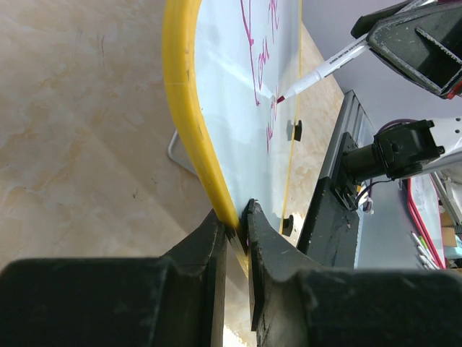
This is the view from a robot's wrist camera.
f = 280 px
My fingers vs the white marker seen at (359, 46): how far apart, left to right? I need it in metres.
right: 0.087 m

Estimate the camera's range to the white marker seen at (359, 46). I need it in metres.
0.199 m

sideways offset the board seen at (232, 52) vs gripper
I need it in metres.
left: 0.002 m

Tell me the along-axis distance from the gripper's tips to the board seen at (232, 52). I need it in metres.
0.012 m

